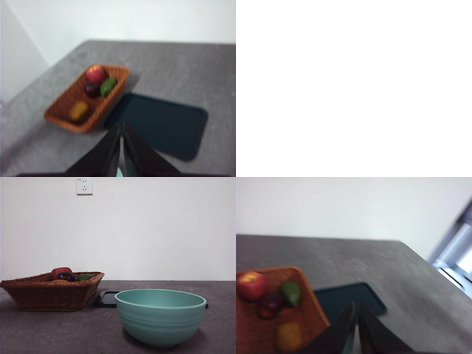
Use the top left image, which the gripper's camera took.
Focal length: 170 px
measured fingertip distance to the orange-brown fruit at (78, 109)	0.426 meters
